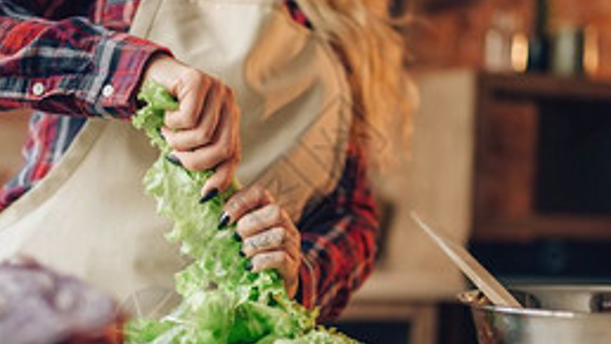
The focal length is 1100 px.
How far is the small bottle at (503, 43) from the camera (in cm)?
376.4
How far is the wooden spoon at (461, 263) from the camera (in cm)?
115.4
